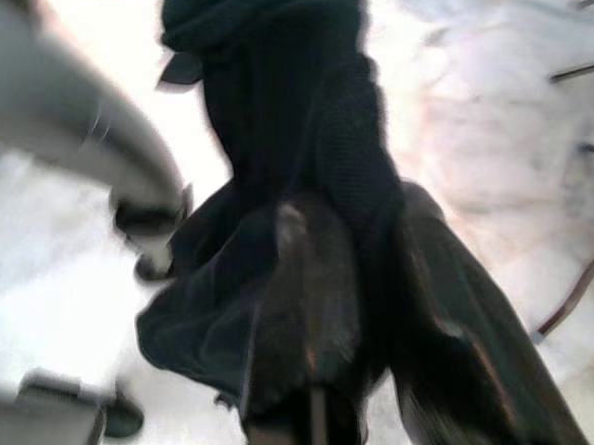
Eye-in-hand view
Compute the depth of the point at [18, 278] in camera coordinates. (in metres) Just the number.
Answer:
0.805
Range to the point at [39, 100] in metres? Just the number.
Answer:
0.282
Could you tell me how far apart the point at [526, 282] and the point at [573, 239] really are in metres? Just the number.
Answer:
0.184
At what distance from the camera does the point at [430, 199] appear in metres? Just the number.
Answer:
0.074
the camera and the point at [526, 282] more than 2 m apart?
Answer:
no
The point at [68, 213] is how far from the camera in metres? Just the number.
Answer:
0.877
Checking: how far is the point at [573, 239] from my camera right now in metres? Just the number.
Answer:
0.981
